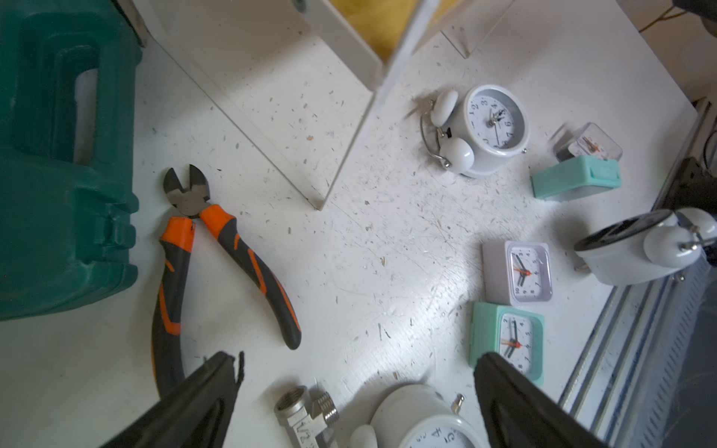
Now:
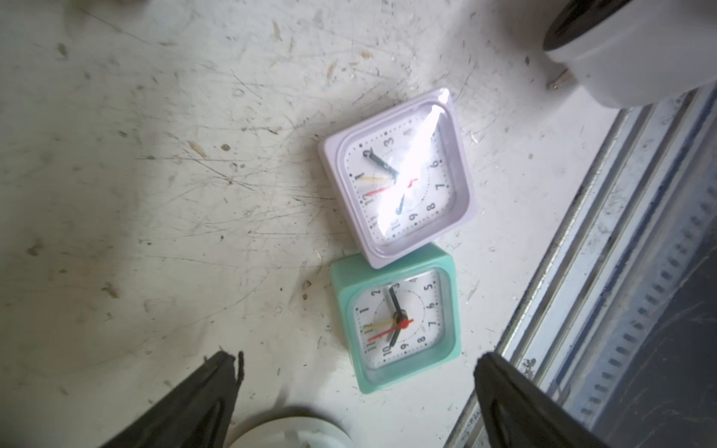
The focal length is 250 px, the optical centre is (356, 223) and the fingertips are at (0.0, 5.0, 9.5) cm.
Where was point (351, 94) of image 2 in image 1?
[498, 232]
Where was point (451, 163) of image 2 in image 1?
[543, 275]
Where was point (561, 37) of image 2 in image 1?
[584, 247]
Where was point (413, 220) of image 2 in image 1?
[524, 293]
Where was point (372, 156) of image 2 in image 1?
[516, 256]
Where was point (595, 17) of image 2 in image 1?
[600, 244]
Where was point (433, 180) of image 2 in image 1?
[534, 279]
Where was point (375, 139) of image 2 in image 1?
[516, 250]
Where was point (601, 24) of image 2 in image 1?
[602, 247]
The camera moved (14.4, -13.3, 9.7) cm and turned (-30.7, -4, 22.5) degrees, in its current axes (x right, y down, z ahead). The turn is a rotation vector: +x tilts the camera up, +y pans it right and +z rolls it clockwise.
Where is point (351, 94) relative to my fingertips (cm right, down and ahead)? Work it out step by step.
Same point in image 1: (498, 232)
Lens distortion: small
With the camera's turn undone = (498, 232) rotated by (30.7, 4, -22.5) degrees = (516, 6)
Parallax in x = 516 - 351 = 165 px
Pixels from centre = 516 - 356 = 160 px
Depth = (focal length * move right - pixels from centre * move ahead) / parallax = (250 * 14.4 - 160 * 9.7) / 165 = (3600 - 1552) / 165 = 2048 / 165 = 12.4 cm
Right of the camera ~ -0.3 cm
Down from the camera ~ -6.0 cm
From the fingertips = (right, down, depth) - fingertips = (-0.3, -6.0, 12.4) - (0.0, 5.0, 9.5) = (-0.3, -11.0, 2.9) cm
Between the fingers? no
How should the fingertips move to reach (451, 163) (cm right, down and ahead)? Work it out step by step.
Same point in image 1: (543, 275)
Lens distortion: small
With the camera's turn undone = (543, 275) rotated by (30.7, 4, -22.5) degrees = (575, 42)
Parallax in x = 575 - 451 = 124 px
Pixels from centre = 575 - 356 = 219 px
Depth = (focal length * move right - pixels from centre * move ahead) / parallax = (250 * 14.4 - 219 * 9.7) / 124 = (3600 - 2124.3) / 124 = 1475.7 / 124 = 11.9 cm
Right of the camera ~ 4.5 cm
Down from the camera ~ -2.7 cm
From the fingertips = (right, down, depth) - fingertips = (4.5, -2.7, 11.9) - (0.0, 5.0, 9.5) = (4.5, -7.7, 2.4) cm
Between the fingers? no
